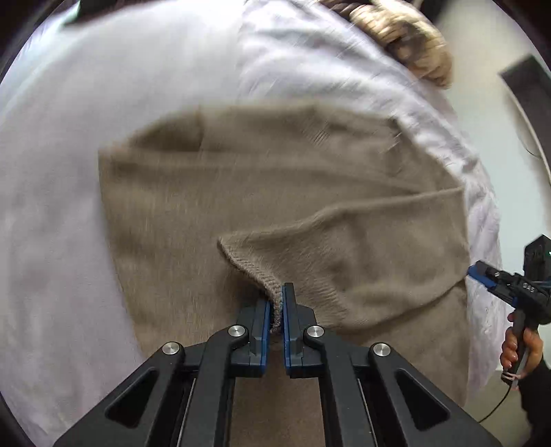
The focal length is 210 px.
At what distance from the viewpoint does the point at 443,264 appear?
0.636 feet

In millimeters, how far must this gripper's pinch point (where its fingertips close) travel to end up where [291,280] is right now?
13

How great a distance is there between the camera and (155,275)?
12.1cm

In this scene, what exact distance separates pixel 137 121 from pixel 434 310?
34.7 centimetres

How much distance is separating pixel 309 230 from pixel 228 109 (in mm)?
128

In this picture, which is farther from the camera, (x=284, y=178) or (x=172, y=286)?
(x=284, y=178)

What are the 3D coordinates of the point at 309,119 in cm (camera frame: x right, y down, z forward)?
(3.2, -11.4, 18.7)

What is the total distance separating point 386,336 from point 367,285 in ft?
0.177

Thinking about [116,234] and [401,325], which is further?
[401,325]

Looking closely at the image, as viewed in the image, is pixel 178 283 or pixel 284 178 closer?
pixel 178 283

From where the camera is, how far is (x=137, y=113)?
5.38 inches

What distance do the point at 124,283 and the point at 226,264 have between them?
76 millimetres

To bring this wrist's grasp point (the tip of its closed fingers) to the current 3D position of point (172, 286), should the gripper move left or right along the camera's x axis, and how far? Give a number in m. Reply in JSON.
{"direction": "left", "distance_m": 0.067}

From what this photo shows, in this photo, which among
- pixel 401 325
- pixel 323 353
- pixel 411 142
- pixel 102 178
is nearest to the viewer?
pixel 323 353

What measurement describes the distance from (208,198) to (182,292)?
0.219 feet

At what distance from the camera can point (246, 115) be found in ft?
0.544

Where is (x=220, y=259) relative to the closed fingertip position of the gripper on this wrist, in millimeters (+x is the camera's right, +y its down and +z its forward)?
(-36, -19, 3)

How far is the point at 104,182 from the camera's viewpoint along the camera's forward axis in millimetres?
117

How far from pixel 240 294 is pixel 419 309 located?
0.175 meters

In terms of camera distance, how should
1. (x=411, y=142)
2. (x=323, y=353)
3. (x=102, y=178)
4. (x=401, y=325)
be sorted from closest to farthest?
1. (x=323, y=353)
2. (x=102, y=178)
3. (x=401, y=325)
4. (x=411, y=142)

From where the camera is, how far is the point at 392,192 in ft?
0.651

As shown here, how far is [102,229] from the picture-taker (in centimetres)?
11.7

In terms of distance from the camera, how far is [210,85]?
0.167 metres

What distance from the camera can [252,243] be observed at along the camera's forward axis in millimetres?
135

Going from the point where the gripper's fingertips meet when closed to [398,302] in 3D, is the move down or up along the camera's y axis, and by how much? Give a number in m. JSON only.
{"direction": "down", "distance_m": 0.025}

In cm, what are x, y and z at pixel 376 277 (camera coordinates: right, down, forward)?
(8.5, 3.7, 16.3)

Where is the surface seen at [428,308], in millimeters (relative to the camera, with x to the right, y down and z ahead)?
(160, 78, 173)
